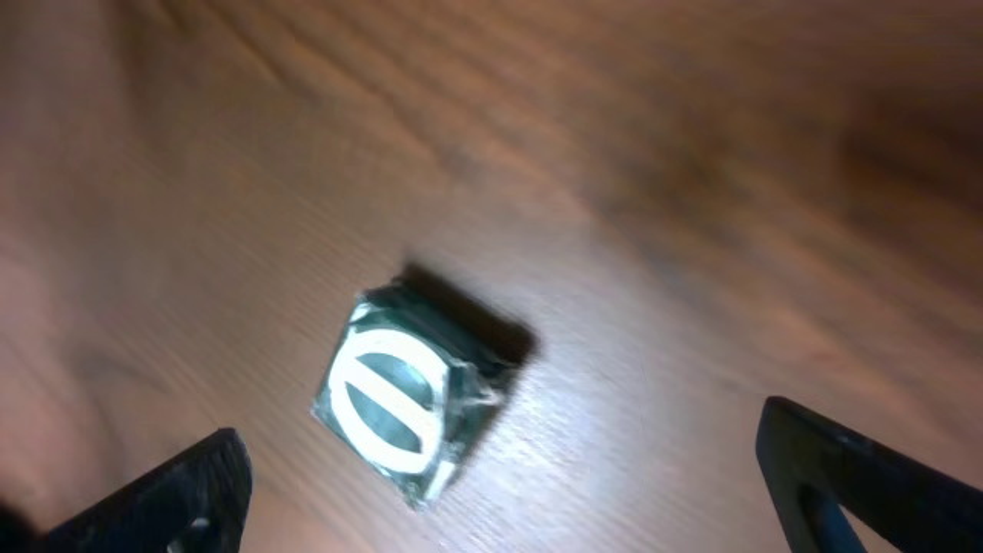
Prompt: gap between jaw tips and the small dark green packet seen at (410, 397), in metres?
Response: 0.082 metres, roughly.

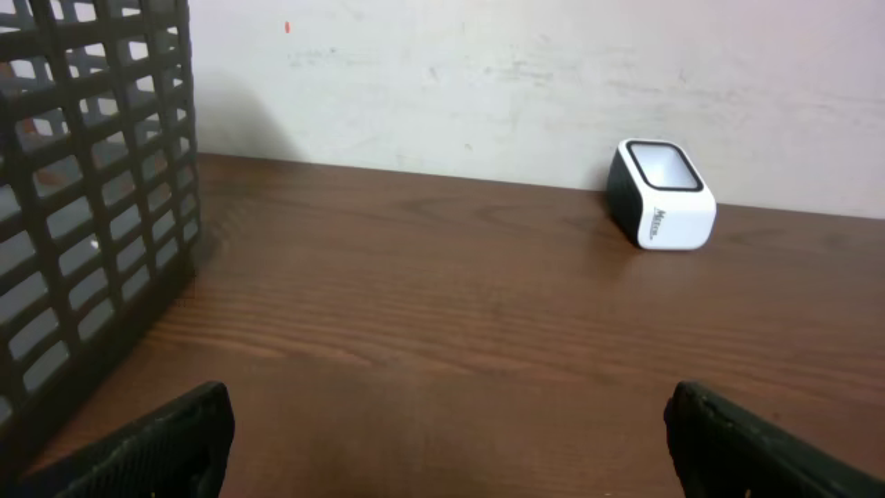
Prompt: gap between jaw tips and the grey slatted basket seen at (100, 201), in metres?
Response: 0.245 metres, roughly.

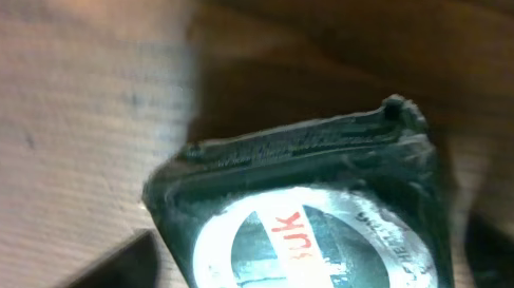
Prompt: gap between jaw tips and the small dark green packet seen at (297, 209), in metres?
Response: 0.034 metres, roughly.

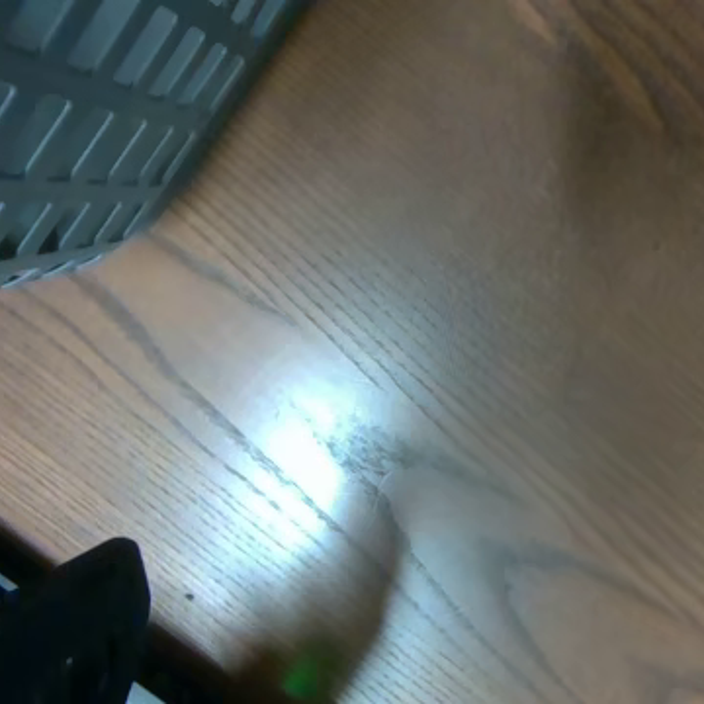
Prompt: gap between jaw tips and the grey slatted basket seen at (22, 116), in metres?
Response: 0.163 metres, roughly.

